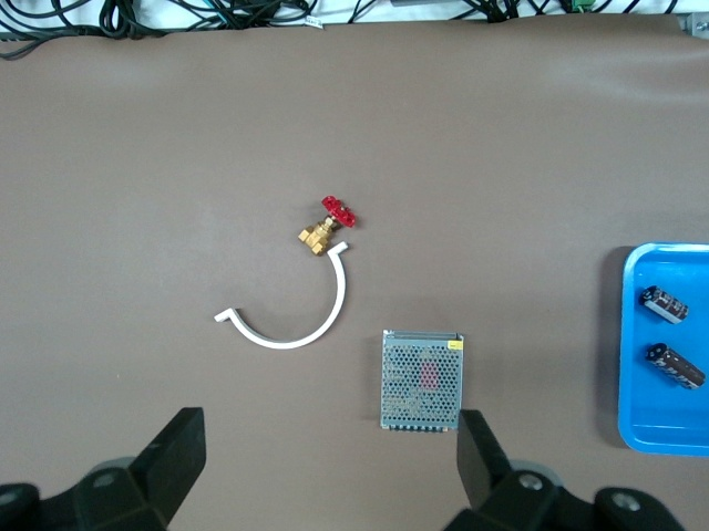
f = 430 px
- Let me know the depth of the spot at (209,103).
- 23.3in
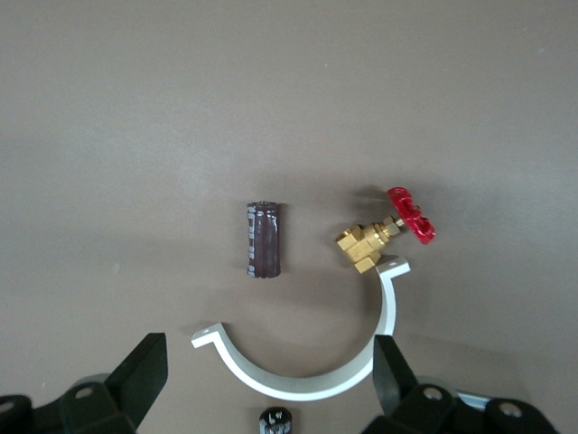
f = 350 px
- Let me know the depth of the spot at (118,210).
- 12.5in
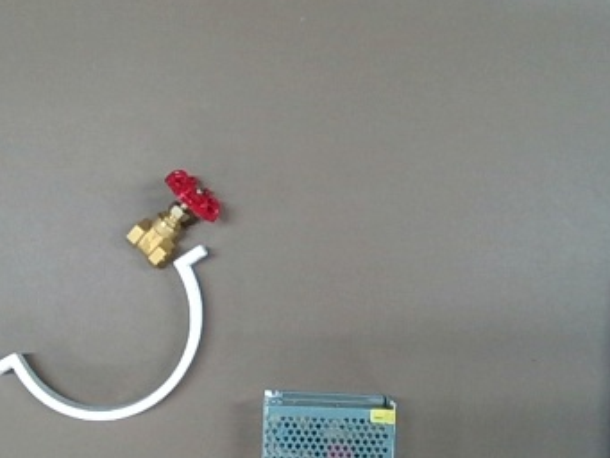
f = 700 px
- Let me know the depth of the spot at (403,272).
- 22.7in
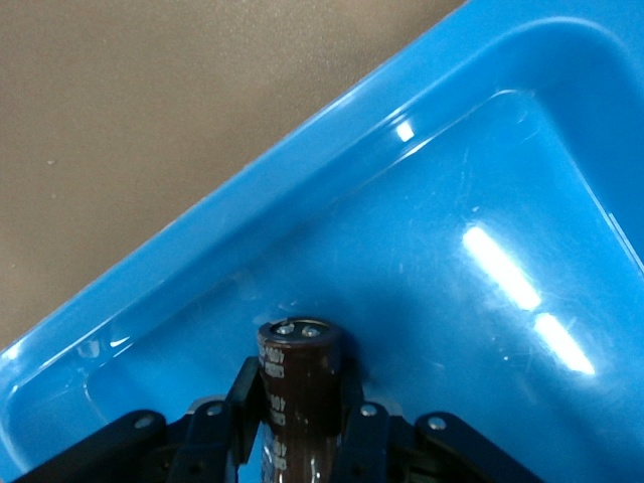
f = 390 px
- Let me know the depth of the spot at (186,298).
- 5.8in
